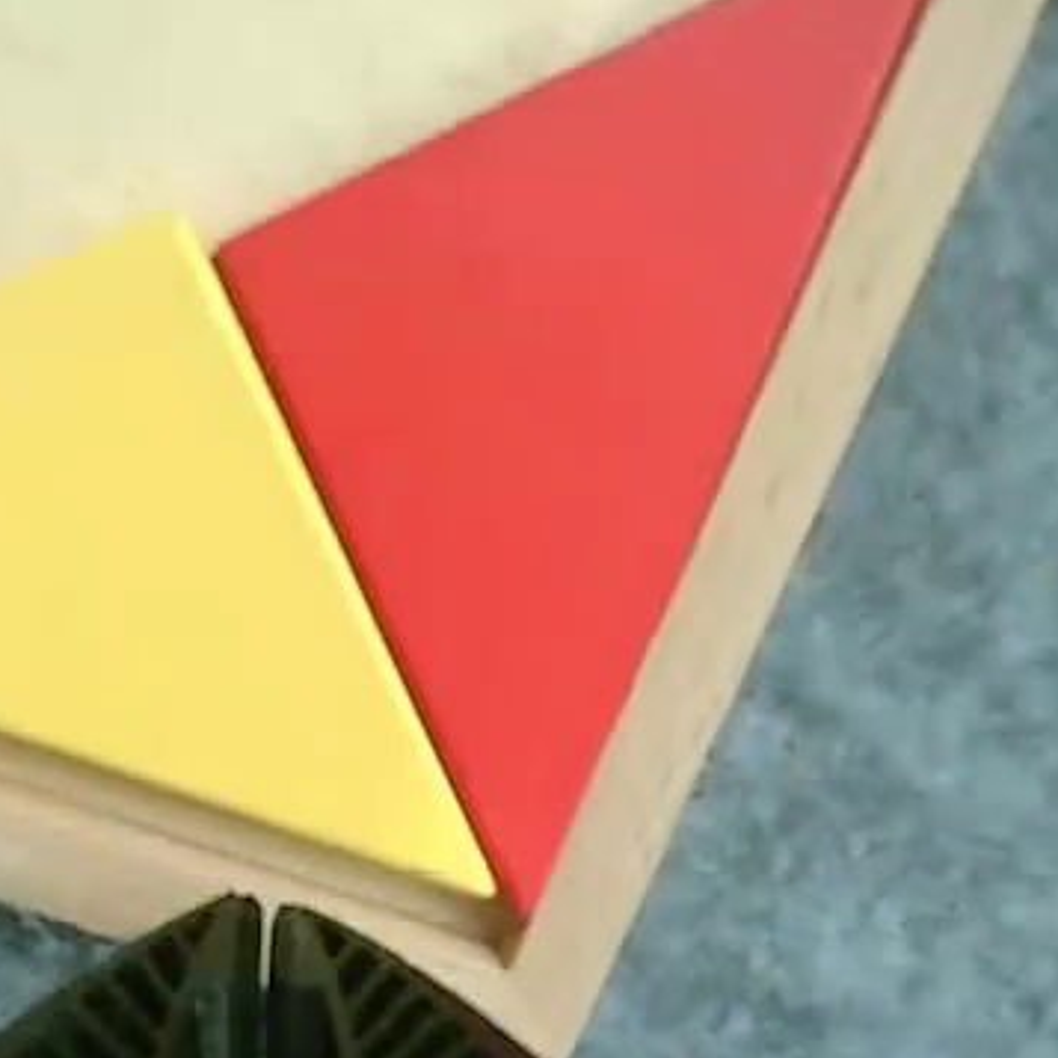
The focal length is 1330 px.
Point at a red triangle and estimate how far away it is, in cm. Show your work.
Pixel: (514, 330)
Edge pixels: (243, 234), (733, 444)
Size in pixels = √((733 − 243)² + (444 − 234)²) = 533 px
Physical size ≈ 4.8 cm
Distance = focal length × physical size ÷ size in pixels = 1330 × 4.8 ÷ 533 = 12.0 cm
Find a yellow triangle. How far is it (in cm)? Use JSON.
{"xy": [40, 523], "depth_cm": 12.4}
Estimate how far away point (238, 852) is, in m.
0.132
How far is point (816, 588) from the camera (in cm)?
13.3
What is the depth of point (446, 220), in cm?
11.8
